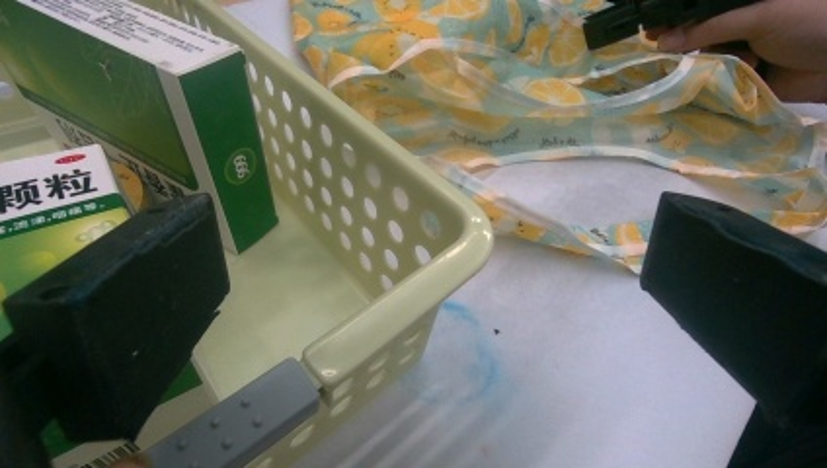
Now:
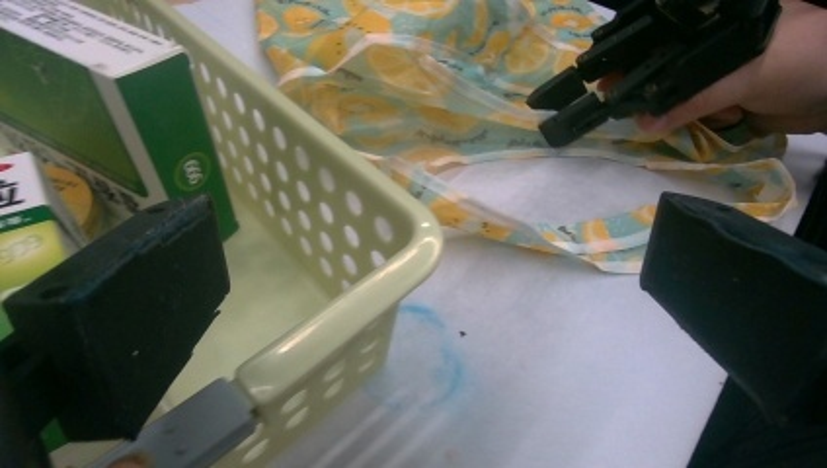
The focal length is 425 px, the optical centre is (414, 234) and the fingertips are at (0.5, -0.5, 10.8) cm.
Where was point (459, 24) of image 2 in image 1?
[496, 22]
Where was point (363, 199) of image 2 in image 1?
[410, 194]
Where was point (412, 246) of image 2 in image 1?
[462, 241]
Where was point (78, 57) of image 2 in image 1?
[145, 55]
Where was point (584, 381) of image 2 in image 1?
[618, 382]
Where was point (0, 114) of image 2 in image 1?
[60, 109]
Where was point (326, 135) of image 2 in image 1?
[374, 131]
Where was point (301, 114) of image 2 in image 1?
[349, 110]
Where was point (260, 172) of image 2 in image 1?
[302, 168]
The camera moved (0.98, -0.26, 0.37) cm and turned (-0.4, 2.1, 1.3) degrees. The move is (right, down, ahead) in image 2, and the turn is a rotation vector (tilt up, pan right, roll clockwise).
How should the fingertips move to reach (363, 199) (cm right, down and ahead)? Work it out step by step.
In image 1: (410, 194)
Lens distortion: small
Without the rotation = (410, 194) rotated by (0.4, -2.1, -1.3) degrees = (393, 191)
Shift in x = 393 - 363 = 30 px
Pixels from centre = 393 - 414 = -21 px
Depth = (focal length * move right - pixels from centre * move ahead) / shift = (425 * 0.98 - (-21) * 0.37) / 30 = (416.5 - (-7.77)) / 30 = 424.27 / 30 = 14.1 cm
Right of the camera = (x - centre x) * depth / focal length = (363 - 414) * 14.1 / 425 = -1.7 cm
Down from the camera = (y - centre y) * depth / focal length = (199 - 234) * 14.1 / 425 = -1.2 cm
Offset = (right, down, depth) - fingertips = (-1.7, -1.2, 14.1) - (0.5, -0.5, 10.8) = (-2.2, -0.7, 3.3) cm
Between the fingers? no
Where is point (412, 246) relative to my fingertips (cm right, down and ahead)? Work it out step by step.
In image 1: (462, 241)
Lens distortion: small
Without the rotation = (462, 241) rotated by (0.4, -2.1, -1.3) degrees = (446, 237)
Shift in x = 446 - 412 = 34 px
Pixels from centre = 446 - 414 = 32 px
Depth = (focal length * move right - pixels from centre * move ahead) / shift = (425 * 0.98 - 32 * 0.37) / 34 = (416.5 - 11.84) / 34 = 404.66 / 34 = 11.9 cm
Right of the camera = (x - centre x) * depth / focal length = (412 - 414) * 11.9 / 425 = -0.1 cm
Down from the camera = (y - centre y) * depth / focal length = (246 - 234) * 11.9 / 425 = 0.3 cm
Offset = (right, down, depth) - fingertips = (-0.1, 0.3, 11.9) - (0.5, -0.5, 10.8) = (-0.6, 0.8, 1.1) cm
Between the fingers? maybe
